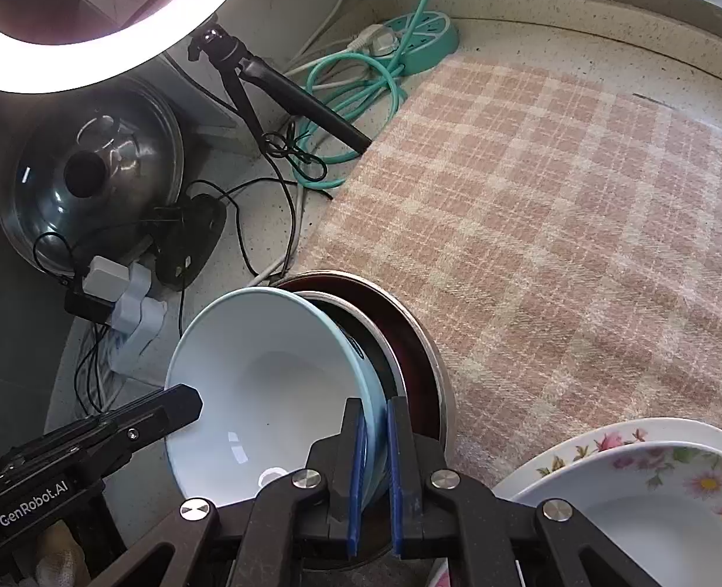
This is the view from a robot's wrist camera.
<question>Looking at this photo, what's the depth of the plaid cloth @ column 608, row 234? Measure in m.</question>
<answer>0.18</answer>
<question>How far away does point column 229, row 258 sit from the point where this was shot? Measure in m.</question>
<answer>0.39</answer>
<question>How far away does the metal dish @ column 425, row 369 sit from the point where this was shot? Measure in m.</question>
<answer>0.14</answer>
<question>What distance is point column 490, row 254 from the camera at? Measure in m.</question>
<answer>0.21</answer>
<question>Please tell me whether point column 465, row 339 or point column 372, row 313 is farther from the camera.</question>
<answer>point column 465, row 339</answer>
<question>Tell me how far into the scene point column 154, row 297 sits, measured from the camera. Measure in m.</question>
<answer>0.44</answer>
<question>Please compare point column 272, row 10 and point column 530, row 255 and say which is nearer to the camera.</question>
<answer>point column 530, row 255</answer>
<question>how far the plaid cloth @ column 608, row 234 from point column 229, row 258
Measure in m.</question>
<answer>0.36</answer>
